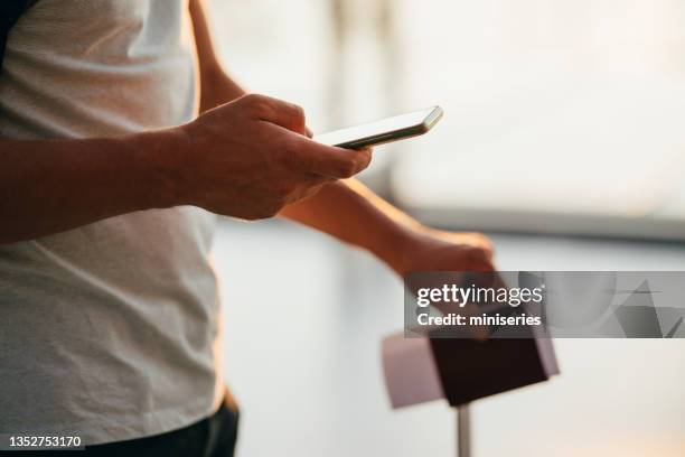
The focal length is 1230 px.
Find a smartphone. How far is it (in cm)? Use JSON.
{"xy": [383, 130], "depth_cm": 93.6}
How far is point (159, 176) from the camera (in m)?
0.877
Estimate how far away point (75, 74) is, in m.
0.937
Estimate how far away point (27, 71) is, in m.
0.922
